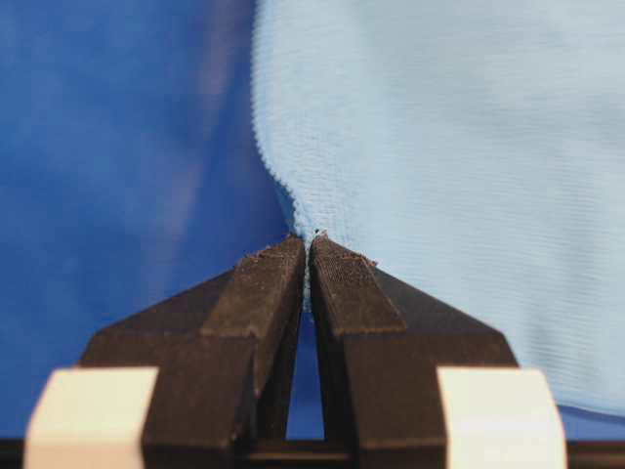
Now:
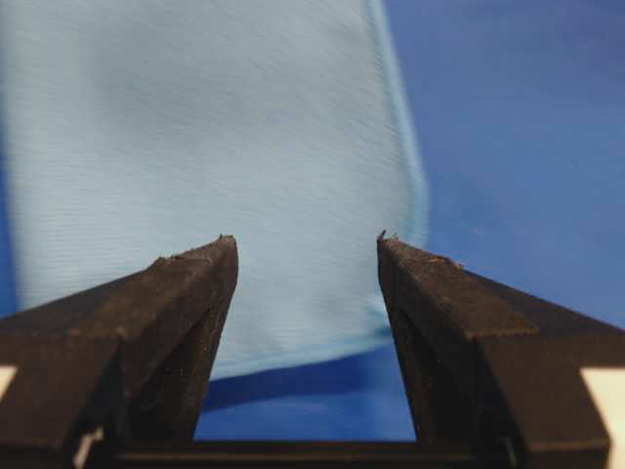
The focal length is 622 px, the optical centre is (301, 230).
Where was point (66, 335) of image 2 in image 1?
on the gripper
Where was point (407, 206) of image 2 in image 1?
out of view
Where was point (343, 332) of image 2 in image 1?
out of view
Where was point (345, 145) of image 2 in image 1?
out of view
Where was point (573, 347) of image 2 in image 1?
on the gripper
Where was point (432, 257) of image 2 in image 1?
on the gripper
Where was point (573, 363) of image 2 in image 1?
on the gripper
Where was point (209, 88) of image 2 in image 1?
out of view
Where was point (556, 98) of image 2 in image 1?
out of view
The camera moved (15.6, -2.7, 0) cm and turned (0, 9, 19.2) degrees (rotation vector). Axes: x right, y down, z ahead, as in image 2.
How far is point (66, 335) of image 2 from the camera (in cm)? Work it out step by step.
Same point in image 1: it moves with the camera, so can't triangulate
Depth by eye ~ 9.1 cm
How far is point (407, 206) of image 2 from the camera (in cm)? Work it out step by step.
Same point in image 1: out of view, so can't triangulate
Depth by eye ~ 23.8 cm
